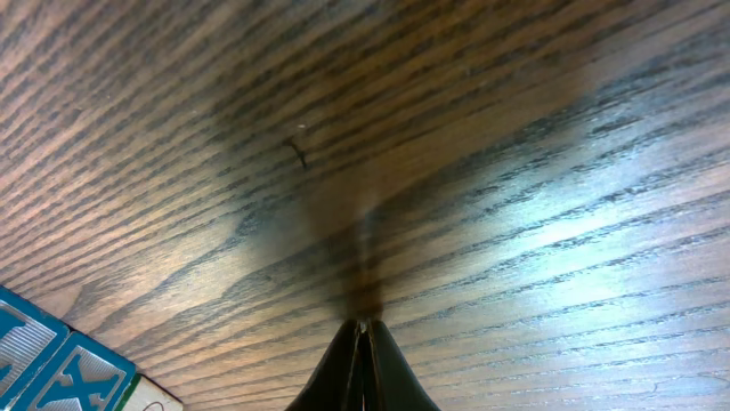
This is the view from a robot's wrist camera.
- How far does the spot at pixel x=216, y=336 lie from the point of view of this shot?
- 11.9 cm.
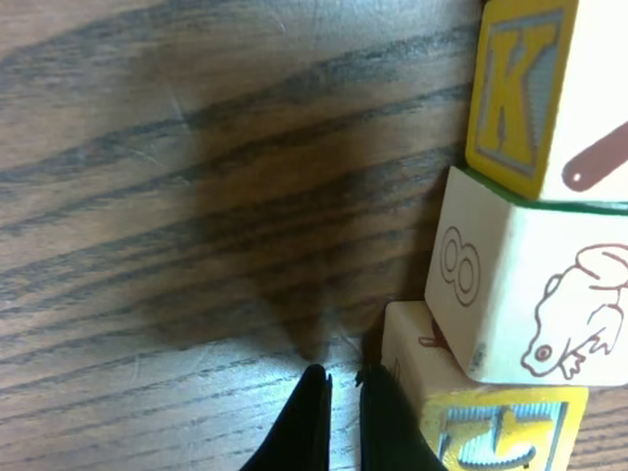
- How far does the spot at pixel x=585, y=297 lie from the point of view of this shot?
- 6.2 cm.
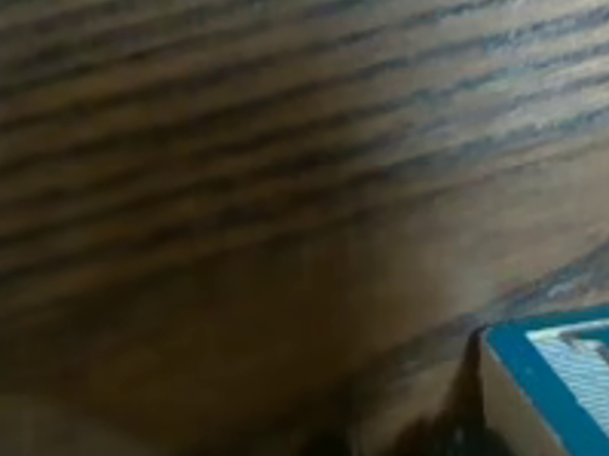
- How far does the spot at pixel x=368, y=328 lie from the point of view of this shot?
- 9.6 cm.
